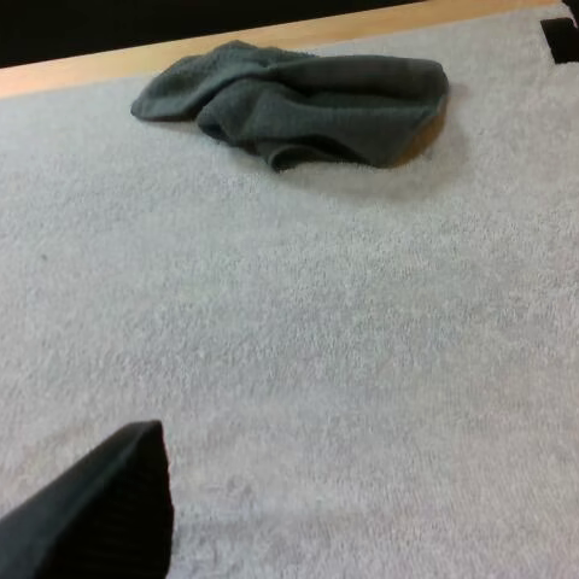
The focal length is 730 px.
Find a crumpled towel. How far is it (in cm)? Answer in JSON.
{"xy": [298, 103], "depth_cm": 48.5}
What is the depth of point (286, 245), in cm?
44.4
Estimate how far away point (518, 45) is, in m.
0.548
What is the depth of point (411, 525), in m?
0.317
